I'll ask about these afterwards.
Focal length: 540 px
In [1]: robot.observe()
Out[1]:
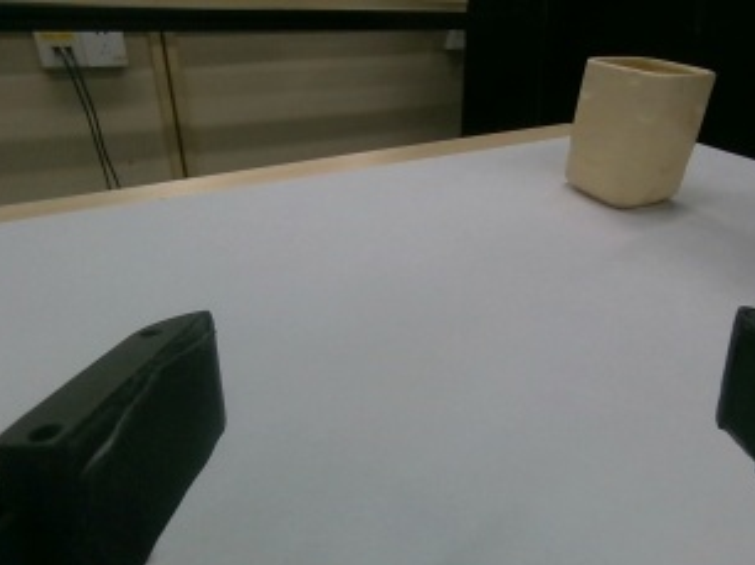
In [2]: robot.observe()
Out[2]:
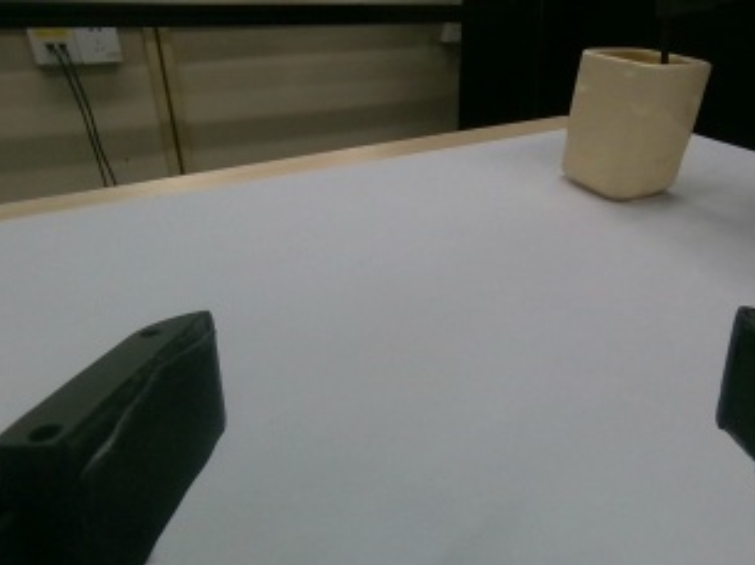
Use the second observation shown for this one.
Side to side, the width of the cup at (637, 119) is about 9.8 centimetres.
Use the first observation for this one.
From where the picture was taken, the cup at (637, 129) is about 41.1 centimetres away.
